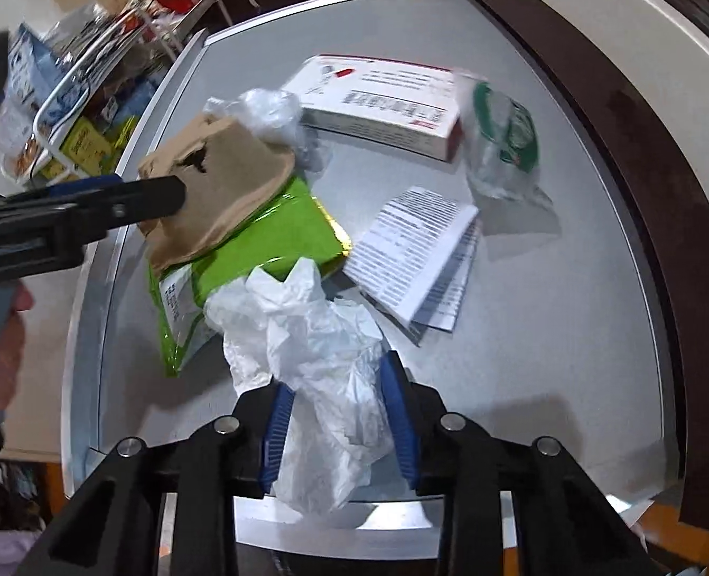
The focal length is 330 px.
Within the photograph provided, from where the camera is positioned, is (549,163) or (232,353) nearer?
(232,353)

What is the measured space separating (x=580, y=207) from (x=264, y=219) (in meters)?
0.17

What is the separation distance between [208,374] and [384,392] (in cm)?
10.2

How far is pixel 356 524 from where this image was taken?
114 millimetres

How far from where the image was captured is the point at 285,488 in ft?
0.34

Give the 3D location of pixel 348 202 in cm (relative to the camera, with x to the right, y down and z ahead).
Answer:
(-0.3, -4.7, 17.6)

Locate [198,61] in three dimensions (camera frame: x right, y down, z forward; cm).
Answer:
(-19.9, -29.7, 31.3)

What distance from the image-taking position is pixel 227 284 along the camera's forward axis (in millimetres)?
131

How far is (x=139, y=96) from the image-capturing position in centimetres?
55.5

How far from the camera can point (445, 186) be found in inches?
6.59

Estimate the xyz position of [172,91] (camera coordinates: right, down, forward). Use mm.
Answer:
(-207, -227, 282)

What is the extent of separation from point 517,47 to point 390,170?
193mm

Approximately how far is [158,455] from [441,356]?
0.12 metres

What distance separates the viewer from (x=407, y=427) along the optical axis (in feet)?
0.26

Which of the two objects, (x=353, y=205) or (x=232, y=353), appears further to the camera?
(x=353, y=205)

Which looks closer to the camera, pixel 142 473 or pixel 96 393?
pixel 142 473

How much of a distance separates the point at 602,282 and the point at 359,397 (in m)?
0.13

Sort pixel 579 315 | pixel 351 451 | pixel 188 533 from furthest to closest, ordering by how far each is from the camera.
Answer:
pixel 579 315
pixel 351 451
pixel 188 533

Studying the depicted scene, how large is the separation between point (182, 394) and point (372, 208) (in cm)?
14.6

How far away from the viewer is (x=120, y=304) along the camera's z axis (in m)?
0.19

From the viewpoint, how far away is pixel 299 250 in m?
0.14

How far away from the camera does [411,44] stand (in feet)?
0.74

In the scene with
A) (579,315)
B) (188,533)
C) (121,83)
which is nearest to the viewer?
(188,533)
